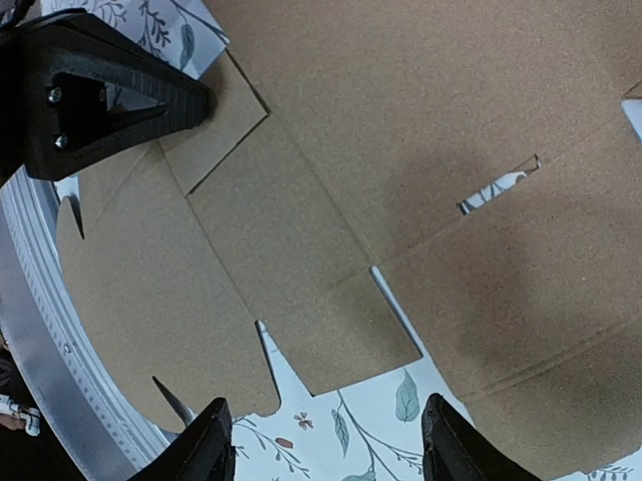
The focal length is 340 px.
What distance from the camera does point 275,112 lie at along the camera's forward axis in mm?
123

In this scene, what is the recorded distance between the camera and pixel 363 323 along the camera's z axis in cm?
12.5

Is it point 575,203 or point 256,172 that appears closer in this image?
point 575,203

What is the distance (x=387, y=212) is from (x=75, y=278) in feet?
0.815

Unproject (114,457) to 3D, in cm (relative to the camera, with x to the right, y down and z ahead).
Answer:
(-24.7, 26.0, 29.6)

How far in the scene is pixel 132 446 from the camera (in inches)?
10.02

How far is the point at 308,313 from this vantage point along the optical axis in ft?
0.441

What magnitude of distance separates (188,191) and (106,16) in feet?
0.476

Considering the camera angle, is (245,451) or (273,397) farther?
(245,451)

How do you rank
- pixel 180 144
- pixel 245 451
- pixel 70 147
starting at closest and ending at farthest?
pixel 70 147 → pixel 180 144 → pixel 245 451

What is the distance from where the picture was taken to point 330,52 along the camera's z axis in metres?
0.109

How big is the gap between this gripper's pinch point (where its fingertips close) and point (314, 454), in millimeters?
84

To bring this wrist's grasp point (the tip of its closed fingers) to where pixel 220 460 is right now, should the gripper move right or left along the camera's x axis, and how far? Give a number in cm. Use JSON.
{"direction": "left", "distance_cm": 3.0}

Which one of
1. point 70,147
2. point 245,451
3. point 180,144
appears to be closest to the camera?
point 70,147

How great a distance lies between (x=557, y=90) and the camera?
81 millimetres

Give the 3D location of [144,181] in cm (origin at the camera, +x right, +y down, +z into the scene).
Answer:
(-9.3, -3.0, 16.2)

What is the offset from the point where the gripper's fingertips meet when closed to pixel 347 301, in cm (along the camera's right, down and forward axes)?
(0.8, -2.9, 3.3)

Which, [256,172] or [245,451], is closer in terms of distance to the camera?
[256,172]

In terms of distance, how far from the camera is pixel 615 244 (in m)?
0.082

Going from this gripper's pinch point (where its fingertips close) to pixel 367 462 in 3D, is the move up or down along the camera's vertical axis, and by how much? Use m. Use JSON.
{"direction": "down", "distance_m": 0.055}

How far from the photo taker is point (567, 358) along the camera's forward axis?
0.095 meters

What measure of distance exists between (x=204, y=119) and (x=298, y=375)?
117 mm

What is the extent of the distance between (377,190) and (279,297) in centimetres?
6.0

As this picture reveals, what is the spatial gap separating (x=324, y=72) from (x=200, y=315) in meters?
0.126

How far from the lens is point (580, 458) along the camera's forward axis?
0.096m

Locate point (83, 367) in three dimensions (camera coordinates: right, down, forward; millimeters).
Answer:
(-228, 123, 256)

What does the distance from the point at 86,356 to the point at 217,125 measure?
25.7 centimetres
